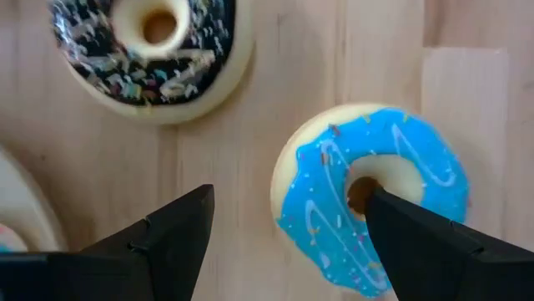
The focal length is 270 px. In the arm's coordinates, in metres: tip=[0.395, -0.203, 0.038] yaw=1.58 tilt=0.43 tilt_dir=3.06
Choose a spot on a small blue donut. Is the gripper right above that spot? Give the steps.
Small blue donut: at (329, 234)
Going straight down, the gripper lands at: (293, 199)
Gap right in the picture ≈ 0.015 m
Gap up in the picture ≈ -0.014 m
Picture right, in the arm's axes = (cos(yaw), sin(yaw)) = (cos(1.58), sin(1.58)) = (-0.009, 1.000)
Picture up, in the arm's axes = (-sin(yaw), cos(yaw)) = (-1.000, -0.009)
Move = gap right × picture right + gap up × picture up = 0.015 × (-0.009, 1.000) + (-0.014) × (-1.000, -0.009) = (0.014, 0.015) m
New position = tip + move = (0.395, -0.203) + (0.014, 0.015) = (0.409, -0.188) m
Distance to move = √(0.014² + 0.015²) = 0.021 m
Lined up (within 0.02 m)? 0.021 ≥ 0.02, so no
